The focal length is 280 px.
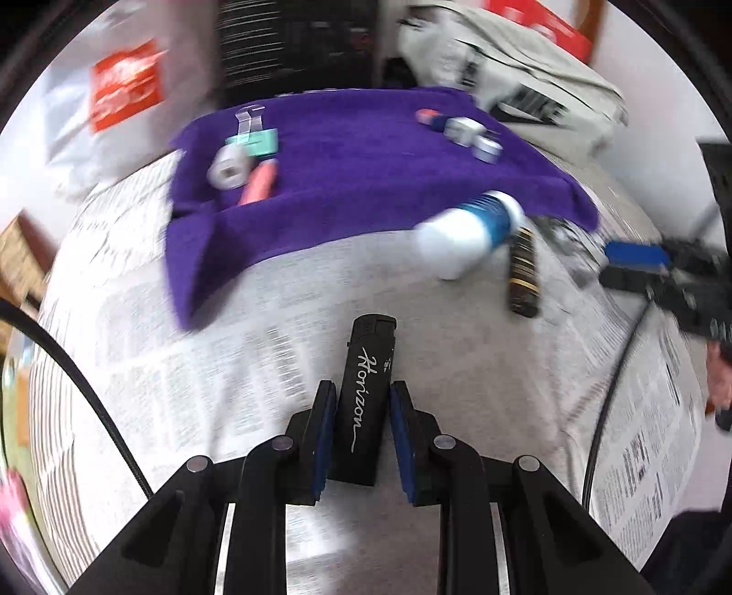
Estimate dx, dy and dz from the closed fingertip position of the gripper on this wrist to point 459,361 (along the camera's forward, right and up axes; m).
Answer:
(0.007, 0.051, 0.012)

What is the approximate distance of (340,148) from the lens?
8.77 inches

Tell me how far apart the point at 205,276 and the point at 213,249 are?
0.015 meters

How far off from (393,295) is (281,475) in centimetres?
11.2

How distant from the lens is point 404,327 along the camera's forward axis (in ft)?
0.478

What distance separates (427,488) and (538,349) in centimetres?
12.1

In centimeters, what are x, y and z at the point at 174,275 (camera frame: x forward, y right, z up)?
(11.8, -9.4, 2.1)

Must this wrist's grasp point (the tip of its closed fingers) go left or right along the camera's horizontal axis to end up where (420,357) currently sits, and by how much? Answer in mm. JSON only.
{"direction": "right", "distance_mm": 30}

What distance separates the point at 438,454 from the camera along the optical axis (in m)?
0.071

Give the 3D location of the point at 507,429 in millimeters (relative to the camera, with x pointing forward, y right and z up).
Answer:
(119, 73, -56)

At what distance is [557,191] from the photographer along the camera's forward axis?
0.184 meters

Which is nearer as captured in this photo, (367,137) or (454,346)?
(454,346)

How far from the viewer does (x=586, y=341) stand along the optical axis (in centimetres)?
14.7

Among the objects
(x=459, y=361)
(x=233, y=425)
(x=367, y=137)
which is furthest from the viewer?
(x=367, y=137)

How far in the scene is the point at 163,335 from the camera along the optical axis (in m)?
0.131

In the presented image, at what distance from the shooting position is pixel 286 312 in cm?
14.5

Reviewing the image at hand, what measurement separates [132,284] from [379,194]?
174 millimetres

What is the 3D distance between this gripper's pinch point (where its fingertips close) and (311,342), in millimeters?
34

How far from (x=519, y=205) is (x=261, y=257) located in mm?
200

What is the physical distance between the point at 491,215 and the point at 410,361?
9.7 centimetres

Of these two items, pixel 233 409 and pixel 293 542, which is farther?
pixel 233 409

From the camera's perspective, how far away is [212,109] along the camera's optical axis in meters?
0.248

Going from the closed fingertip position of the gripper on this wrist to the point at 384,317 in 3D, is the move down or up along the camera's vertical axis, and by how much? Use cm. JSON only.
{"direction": "up", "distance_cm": 3.5}

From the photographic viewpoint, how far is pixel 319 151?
218 millimetres

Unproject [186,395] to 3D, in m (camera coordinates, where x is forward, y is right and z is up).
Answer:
(0.118, -0.089, -0.039)

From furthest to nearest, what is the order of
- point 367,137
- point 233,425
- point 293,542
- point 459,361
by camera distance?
point 367,137
point 459,361
point 233,425
point 293,542
